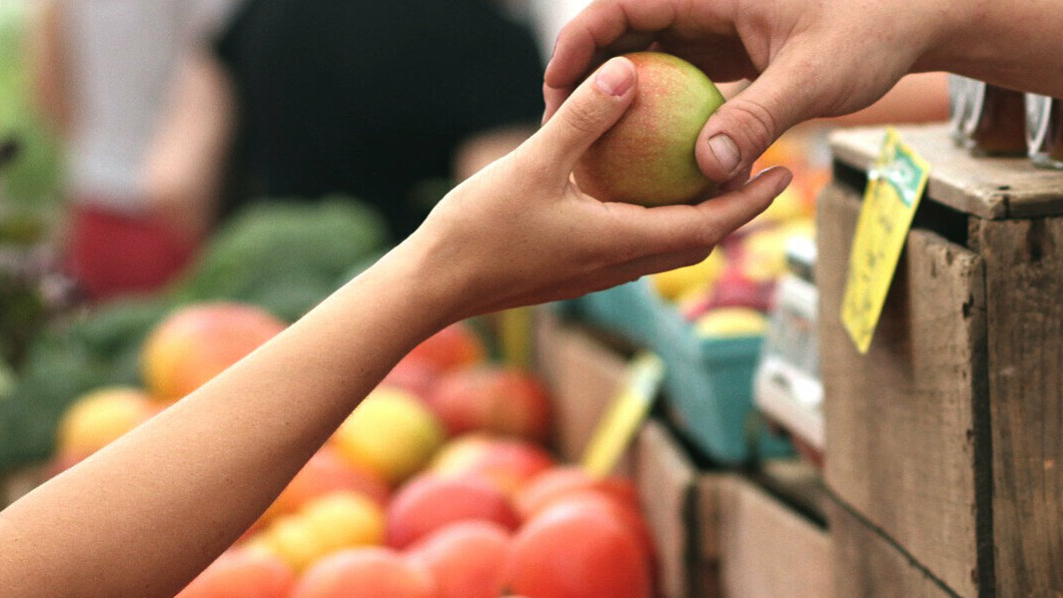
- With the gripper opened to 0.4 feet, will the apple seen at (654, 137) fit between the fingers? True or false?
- True
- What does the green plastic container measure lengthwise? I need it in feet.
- About 0.6 feet
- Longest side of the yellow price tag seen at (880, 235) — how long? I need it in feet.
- About 0.4 feet
